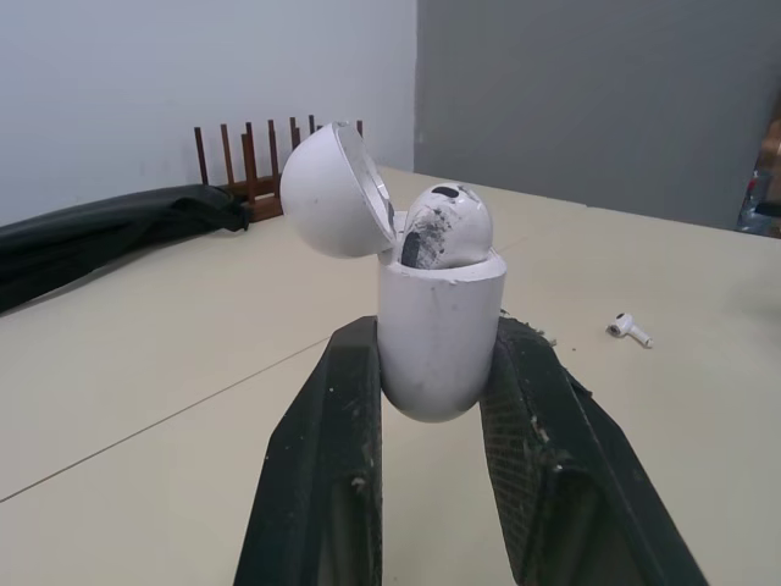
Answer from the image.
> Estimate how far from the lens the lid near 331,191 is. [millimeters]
~69 mm
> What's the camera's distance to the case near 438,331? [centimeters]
~7.3 cm
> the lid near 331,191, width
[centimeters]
~1.6 cm
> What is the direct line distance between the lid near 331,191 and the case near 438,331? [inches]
~1.0 in
